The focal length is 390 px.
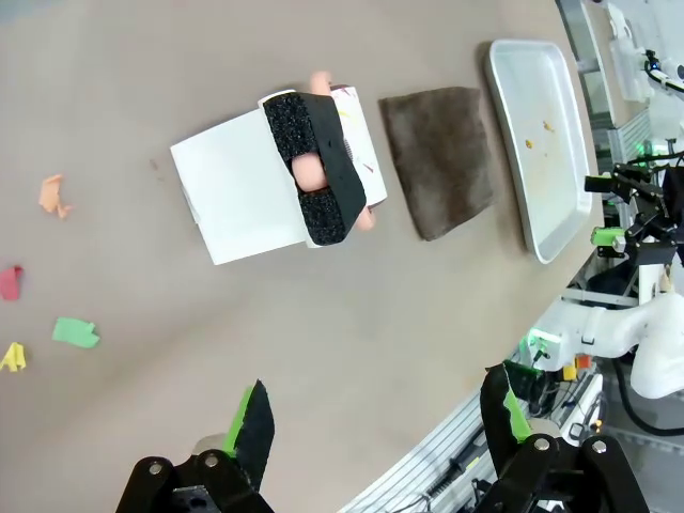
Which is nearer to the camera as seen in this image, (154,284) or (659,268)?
(154,284)

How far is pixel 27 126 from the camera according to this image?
0.208 metres

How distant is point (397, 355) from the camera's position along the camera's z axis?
435 millimetres

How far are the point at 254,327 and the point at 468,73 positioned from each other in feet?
1.397

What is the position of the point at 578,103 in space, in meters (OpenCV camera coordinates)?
(0.510, -0.346, 0.686)

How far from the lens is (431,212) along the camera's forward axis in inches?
16.86

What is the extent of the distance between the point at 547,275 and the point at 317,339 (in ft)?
1.550

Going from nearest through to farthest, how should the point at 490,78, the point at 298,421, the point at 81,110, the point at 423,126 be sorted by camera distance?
the point at 81,110 → the point at 298,421 → the point at 423,126 → the point at 490,78

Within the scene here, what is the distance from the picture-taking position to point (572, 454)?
0.082 meters

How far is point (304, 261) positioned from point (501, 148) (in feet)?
1.171

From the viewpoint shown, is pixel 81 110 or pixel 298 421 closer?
pixel 81 110

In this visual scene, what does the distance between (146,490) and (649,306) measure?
0.960 metres

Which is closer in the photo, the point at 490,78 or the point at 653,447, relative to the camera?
the point at 490,78

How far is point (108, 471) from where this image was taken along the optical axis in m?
0.260

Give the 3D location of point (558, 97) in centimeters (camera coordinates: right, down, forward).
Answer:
(41.5, -31.9, 62.6)

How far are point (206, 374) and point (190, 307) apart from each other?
0.062 m

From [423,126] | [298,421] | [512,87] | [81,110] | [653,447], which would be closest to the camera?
[81,110]

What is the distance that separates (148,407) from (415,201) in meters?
0.337

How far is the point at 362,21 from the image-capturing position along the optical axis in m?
0.367

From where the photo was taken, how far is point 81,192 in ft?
0.791

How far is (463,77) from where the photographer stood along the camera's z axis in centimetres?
46.3

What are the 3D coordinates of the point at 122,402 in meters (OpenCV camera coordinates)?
(-0.183, 0.116, 0.269)

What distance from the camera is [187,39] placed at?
0.890ft
